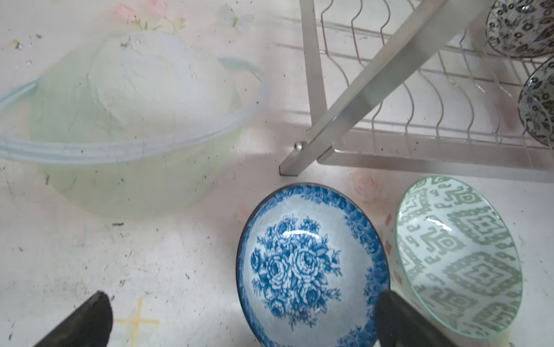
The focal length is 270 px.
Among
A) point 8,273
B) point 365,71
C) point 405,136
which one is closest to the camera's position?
point 365,71

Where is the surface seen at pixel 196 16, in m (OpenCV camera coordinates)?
(-0.097, -0.175, 0.306)

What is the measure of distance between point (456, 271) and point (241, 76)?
0.283m

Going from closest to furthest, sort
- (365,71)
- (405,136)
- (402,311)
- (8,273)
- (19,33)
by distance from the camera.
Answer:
(402,311) → (365,71) → (8,273) → (19,33) → (405,136)

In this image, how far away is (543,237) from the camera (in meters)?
0.365

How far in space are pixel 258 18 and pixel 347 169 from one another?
0.204 metres

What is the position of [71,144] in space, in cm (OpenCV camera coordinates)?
(-18.5, -2.5, 22.5)

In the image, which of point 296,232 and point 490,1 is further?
point 296,232

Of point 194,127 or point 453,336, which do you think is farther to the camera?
point 453,336

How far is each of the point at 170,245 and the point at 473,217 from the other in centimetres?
28.1

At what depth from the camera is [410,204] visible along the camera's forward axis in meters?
0.292

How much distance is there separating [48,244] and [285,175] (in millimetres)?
212

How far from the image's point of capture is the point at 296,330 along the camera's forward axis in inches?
8.75

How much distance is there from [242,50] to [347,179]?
18.2 centimetres

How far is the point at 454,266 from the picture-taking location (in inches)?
11.53

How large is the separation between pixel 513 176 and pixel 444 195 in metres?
0.137

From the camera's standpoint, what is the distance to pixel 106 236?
21.6cm

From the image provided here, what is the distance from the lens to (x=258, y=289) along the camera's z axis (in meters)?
0.228

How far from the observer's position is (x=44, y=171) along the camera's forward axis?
213mm

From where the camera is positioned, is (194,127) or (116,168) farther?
(194,127)

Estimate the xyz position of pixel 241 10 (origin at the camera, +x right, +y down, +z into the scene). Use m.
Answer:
(-0.046, -0.192, 0.329)

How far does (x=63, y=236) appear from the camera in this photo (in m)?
0.206

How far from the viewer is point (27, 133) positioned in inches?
8.49
